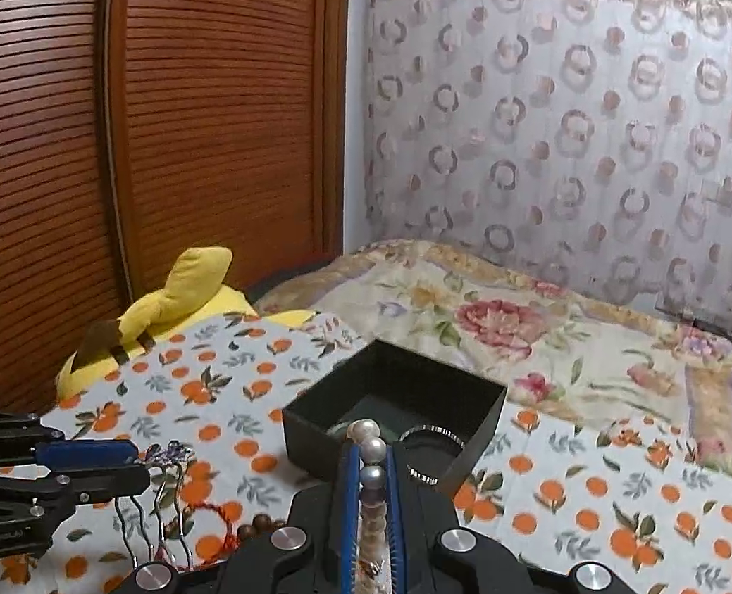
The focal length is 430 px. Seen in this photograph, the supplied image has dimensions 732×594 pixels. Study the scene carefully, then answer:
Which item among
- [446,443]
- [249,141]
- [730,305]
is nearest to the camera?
[446,443]

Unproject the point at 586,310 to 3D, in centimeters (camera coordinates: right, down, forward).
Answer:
(68.1, 2.6, 122.4)

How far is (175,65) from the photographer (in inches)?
32.38

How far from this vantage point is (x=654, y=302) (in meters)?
1.776

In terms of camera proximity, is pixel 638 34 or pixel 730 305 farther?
pixel 730 305

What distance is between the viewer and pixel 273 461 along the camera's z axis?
0.327 m

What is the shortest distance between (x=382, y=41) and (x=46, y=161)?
6.212 ft

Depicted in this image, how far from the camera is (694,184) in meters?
1.496

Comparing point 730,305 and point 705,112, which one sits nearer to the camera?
point 705,112

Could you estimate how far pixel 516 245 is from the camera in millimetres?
2077

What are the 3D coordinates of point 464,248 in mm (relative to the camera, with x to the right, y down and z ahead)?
(512, -258, 2227)

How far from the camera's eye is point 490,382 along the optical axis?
0.335 meters

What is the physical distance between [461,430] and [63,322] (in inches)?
33.50

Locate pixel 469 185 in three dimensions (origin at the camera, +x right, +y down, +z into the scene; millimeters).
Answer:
(515, -570, 2099)

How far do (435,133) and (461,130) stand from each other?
143 millimetres

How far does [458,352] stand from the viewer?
39.10 inches

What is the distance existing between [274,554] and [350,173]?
8.116ft

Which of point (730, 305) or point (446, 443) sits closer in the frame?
point (446, 443)

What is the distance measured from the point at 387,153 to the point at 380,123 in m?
0.176

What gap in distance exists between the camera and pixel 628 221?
68.44 inches

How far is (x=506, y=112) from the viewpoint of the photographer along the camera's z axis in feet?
6.145

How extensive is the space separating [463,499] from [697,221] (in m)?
1.967

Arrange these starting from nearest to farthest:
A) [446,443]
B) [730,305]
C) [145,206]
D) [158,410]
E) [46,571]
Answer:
1. [46,571]
2. [446,443]
3. [158,410]
4. [145,206]
5. [730,305]
